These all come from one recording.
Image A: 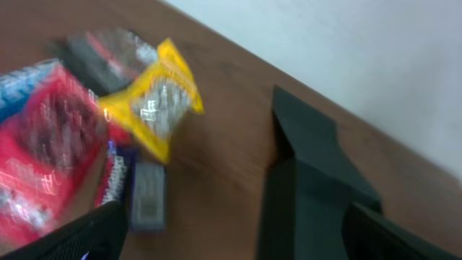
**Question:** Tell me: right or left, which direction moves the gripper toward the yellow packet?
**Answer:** left

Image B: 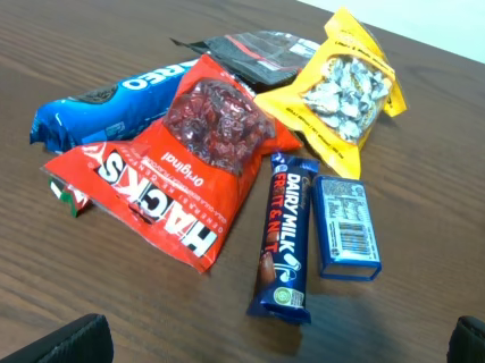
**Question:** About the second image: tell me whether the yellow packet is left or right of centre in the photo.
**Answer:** right

